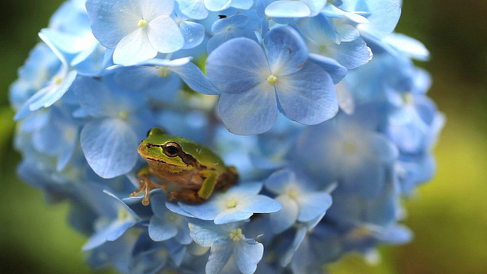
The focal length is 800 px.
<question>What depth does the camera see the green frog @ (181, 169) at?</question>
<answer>0.217 m</answer>
